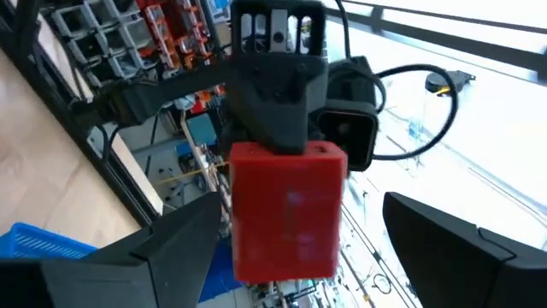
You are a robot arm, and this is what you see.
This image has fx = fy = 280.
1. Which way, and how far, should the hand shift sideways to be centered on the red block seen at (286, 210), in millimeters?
6mm to the left.
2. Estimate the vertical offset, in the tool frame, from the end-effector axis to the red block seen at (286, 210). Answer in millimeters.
7mm down.
